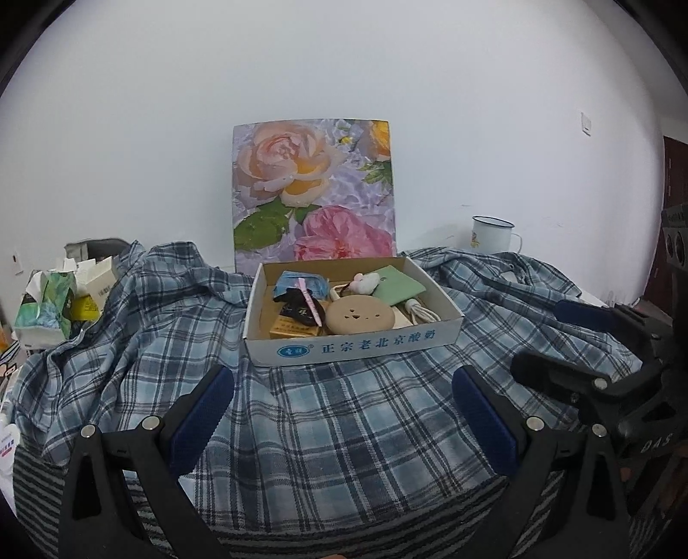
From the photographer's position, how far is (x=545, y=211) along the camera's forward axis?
686 millimetres

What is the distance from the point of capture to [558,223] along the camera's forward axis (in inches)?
28.40

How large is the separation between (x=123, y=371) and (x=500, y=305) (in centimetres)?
52.2

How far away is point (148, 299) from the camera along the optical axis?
12.61 inches

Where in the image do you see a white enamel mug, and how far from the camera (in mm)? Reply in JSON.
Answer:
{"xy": [492, 234], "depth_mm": 513}

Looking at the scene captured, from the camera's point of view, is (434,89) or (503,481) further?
(434,89)

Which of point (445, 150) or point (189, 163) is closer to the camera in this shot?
point (189, 163)

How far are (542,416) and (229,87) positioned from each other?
2.322 feet

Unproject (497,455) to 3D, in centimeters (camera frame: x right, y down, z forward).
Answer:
(4.9, 5.3, 6.2)

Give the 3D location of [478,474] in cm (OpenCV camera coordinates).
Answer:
(10.3, 14.1, 14.7)

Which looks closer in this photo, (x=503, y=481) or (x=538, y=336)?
(x=503, y=481)

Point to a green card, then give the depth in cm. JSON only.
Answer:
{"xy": [398, 286], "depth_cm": 37.2}

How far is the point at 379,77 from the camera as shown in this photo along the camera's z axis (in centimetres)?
43.9

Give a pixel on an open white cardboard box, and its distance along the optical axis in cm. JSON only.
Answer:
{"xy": [357, 346], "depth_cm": 26.7}

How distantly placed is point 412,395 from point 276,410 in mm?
123

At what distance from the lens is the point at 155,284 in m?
0.324

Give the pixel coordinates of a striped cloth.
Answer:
(301, 529)

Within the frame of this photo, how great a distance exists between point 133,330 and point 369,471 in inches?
13.45

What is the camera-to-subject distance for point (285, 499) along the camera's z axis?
133 millimetres

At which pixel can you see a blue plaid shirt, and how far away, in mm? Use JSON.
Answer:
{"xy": [336, 422], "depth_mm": 205}

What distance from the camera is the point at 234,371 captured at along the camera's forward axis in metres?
0.247

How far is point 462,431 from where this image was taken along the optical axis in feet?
0.612
